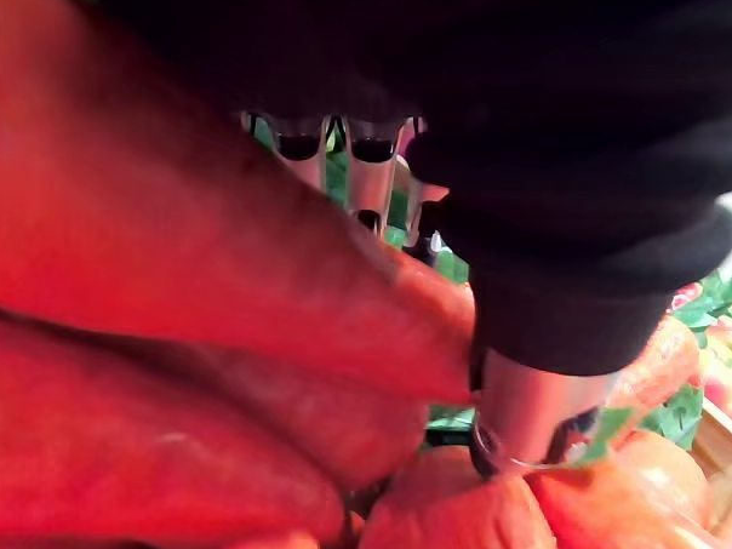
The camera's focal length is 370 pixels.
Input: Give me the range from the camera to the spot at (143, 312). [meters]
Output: 0.055 meters.
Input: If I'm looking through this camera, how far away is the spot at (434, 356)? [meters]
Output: 0.072 meters.
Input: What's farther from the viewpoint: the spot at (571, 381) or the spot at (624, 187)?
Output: The spot at (571, 381).
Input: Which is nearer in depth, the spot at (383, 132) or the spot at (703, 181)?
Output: The spot at (703, 181).
